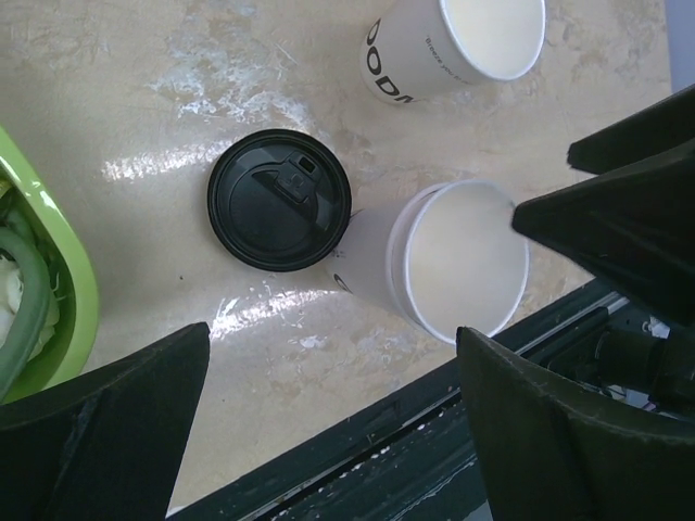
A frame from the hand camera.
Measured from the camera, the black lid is 28.5 centimetres away.
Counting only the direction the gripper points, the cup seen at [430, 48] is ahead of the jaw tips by 18.2 centimetres.
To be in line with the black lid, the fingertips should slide 4.2 centimetres to the left.
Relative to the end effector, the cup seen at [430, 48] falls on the right.
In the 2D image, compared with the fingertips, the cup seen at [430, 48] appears higher.
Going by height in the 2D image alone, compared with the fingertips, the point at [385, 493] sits lower.
